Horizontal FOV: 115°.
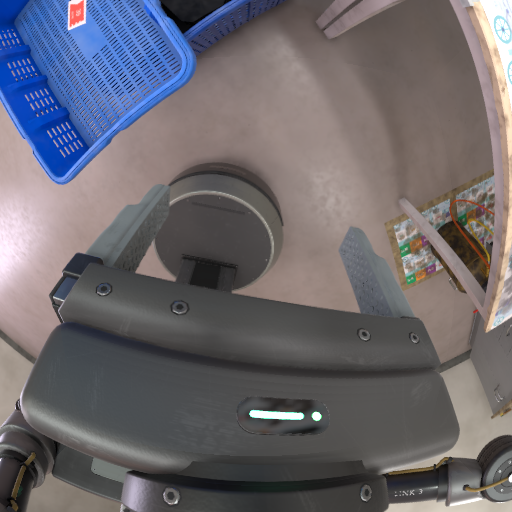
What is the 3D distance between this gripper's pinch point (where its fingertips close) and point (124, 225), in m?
0.08

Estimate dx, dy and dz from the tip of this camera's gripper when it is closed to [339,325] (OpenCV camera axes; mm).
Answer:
(21, 42, -85)

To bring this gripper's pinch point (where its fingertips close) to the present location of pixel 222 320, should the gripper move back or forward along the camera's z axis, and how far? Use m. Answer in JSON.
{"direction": "back", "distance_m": 0.092}

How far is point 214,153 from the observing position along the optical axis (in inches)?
38.58

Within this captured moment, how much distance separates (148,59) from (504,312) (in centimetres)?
113.2

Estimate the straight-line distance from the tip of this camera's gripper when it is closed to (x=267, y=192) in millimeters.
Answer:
813

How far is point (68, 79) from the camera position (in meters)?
0.43

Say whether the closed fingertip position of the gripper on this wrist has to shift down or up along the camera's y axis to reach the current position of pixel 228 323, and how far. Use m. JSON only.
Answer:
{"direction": "down", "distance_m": 0.038}

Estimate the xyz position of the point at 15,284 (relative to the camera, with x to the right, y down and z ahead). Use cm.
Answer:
(-216.1, 25.6, 155.5)

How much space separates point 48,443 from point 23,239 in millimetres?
1698

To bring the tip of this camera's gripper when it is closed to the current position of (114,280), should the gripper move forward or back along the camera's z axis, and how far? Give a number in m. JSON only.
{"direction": "back", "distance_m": 0.091}

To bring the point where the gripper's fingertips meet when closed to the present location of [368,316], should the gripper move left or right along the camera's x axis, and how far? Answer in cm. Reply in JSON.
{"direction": "right", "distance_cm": 3.2}

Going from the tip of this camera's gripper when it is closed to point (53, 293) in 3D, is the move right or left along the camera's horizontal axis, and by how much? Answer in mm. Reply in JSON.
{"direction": "left", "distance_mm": 66}

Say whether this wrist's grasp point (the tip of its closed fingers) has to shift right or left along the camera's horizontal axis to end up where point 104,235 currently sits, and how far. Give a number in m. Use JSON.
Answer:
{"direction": "left", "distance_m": 0.064}

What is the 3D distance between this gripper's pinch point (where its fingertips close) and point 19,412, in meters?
0.51

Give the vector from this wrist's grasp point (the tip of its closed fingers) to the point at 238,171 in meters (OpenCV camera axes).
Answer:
(-0.067, -0.290, 0.754)

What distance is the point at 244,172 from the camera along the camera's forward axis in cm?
92.2

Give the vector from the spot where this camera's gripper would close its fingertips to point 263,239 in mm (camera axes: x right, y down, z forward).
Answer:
(25, -38, 780)

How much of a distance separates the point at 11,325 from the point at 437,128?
169.32 inches

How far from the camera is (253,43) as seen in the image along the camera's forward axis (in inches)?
27.68
